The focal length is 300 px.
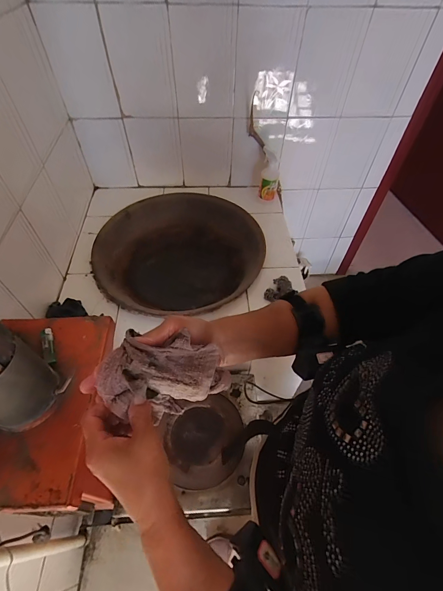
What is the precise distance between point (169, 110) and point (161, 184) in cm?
32.2

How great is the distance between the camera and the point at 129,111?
3.443ft

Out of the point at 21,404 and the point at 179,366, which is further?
the point at 21,404

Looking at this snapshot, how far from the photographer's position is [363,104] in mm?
1074

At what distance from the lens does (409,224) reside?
1.716 meters

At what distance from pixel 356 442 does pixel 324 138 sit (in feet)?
3.973

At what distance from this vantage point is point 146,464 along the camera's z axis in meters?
0.270

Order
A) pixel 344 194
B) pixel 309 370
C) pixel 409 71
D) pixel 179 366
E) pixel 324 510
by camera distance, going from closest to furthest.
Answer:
pixel 324 510 → pixel 179 366 → pixel 309 370 → pixel 409 71 → pixel 344 194

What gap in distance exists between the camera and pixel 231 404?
882mm

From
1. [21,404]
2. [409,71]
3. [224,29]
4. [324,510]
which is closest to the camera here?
[324,510]

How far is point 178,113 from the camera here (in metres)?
1.049

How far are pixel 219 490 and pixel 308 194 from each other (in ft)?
3.943

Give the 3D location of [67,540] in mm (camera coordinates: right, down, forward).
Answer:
(-437, 695, 846)

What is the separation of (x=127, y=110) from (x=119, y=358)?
3.478ft

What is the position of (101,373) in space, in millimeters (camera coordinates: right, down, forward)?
(-117, 76, 292)

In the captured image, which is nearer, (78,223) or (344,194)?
(78,223)

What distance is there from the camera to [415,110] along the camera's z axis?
1178mm

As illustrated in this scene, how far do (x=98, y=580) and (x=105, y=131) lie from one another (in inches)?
62.93

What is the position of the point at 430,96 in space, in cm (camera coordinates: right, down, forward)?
(82.9, -79.2, 118.4)

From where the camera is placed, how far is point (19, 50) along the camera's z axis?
852 millimetres

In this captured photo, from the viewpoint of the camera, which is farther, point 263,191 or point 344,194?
point 344,194

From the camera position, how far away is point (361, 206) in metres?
1.496

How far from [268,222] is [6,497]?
1.096 m
